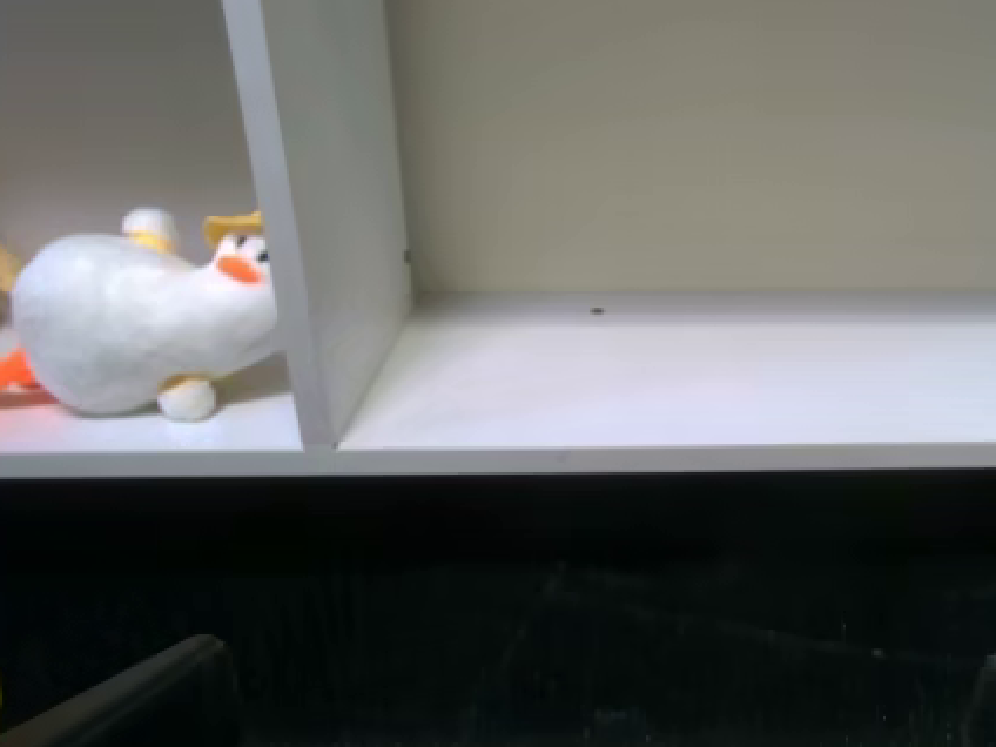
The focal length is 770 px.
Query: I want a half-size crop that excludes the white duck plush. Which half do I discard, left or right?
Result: Left.
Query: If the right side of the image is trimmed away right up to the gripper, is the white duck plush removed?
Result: No.
